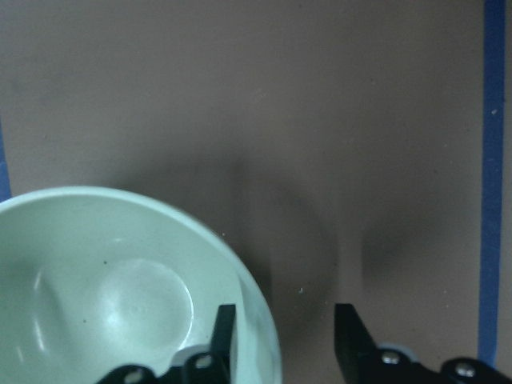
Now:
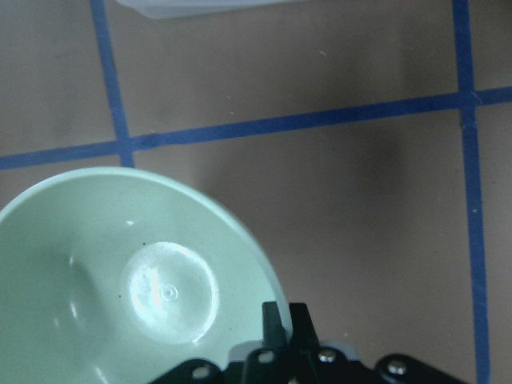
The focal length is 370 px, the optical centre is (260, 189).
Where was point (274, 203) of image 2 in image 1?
[206, 85]
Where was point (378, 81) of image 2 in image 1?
out of view
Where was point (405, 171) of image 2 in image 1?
[401, 46]
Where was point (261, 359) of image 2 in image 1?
on the gripper
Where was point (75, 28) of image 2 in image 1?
out of view
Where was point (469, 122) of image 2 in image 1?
out of view
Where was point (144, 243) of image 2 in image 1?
moved
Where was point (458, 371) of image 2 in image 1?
[454, 345]
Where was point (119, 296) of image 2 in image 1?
moved
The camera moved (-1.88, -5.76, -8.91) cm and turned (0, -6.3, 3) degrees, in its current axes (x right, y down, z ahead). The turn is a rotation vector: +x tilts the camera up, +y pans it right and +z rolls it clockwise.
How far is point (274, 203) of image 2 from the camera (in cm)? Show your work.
Same point in image 1: (206, 85)
Lens distortion: small
Corrected for the turn = (206, 85) rotated by (0, 6.3, -3) degrees = (242, 88)
Shift in y = 88 − 203 = -115 px
Pixels from centre = 88 − 189 = -101 px
Depth = (focal length × move down − pixels from centre × move ahead) ÷ shift = (370 × (-5.76) − (-101) × (-8.91)) ÷ (-115) = (-2131.2 − 899.91) ÷ (-115) = -3031.11 ÷ (-115) = 26.4 cm
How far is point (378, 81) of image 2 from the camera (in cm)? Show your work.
Same point in image 1: out of view, so can't triangulate
Estimated depth ≈ 24.6 cm
